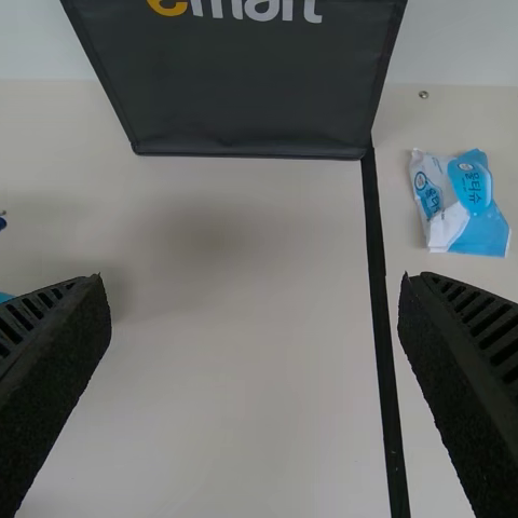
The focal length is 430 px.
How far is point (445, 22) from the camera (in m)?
0.520
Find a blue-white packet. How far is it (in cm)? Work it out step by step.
Location: (462, 220)
Edges: (420, 213), (492, 194)
Size in pixels = √((492 - 420)² + (213 - 194)²) = 74 px
Real size ≈ 7.8 cm
Distance from the camera = focal length · real size / size in pixels = 430 · 7.8 / 74 = 45.3 cm
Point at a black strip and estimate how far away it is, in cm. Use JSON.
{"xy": [399, 482], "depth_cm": 38.4}
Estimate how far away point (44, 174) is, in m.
0.526
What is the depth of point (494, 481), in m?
0.066
